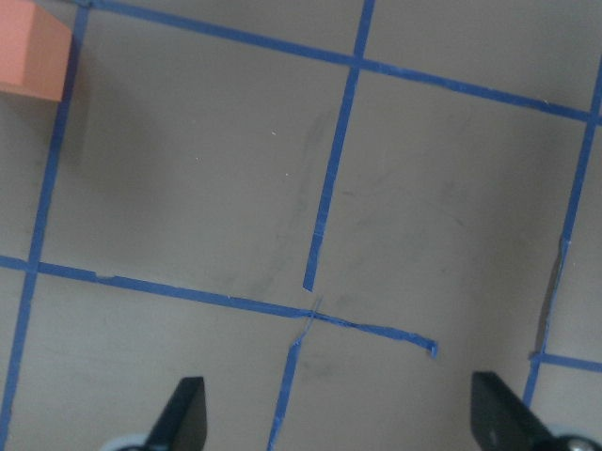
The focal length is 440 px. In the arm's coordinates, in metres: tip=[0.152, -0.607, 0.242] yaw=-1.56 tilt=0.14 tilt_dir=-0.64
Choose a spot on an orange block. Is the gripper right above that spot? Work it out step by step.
Orange block: pixel (34, 39)
Going straight down, the gripper lands at: (295, 286)
Error right in the image ≈ -0.196 m
Error up in the image ≈ 0.203 m
Image right, in the arm's axes = (cos(yaw), sin(yaw)) = (cos(-1.56), sin(-1.56)) = (0.011, -1.000)
Image up, in the arm's axes = (-sin(yaw), cos(yaw)) = (1.000, 0.011)
Move = error right * image right + error up * image up = -0.196 * (0.011, -1.000) + 0.203 * (1.000, 0.011) = (0.201, 0.198) m
Target = tip + move = (0.152, -0.607) + (0.201, 0.198) = (0.353, -0.409) m
Distance to move = sqrt(0.201^2 + 0.198^2) = 0.282 m
Lined up (within 0.02 m)? 0.282 >= 0.02, so no
